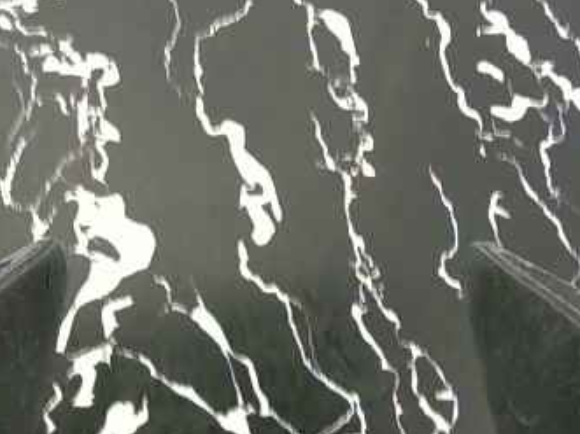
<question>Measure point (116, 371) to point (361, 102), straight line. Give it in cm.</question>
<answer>13.6 cm</answer>
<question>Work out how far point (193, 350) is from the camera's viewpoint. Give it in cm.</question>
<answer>21.7 cm</answer>
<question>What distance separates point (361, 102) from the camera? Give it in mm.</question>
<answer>270 mm</answer>
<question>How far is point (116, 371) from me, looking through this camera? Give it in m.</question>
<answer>0.213 m</answer>
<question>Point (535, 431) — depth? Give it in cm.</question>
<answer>11.3 cm</answer>
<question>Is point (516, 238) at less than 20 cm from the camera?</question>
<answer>no</answer>
